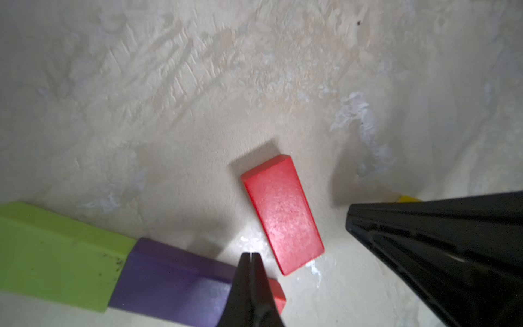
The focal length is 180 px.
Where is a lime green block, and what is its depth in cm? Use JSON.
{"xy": [62, 259], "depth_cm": 7.4}
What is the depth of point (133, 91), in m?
0.087
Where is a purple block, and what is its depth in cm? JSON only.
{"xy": [173, 285], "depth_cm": 8.4}
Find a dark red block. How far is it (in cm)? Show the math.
Location: (271, 182)
Edge pixels: (263, 163), (306, 262)
Span in pixels = √((306 − 263)² + (262 − 163)²) = 108 px
True span ≈ 6.1 cm
Distance = focal length × true span / span in pixels = 180 × 6.1 / 108 = 10.2 cm
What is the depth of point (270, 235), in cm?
10.2
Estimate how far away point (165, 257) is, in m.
0.086
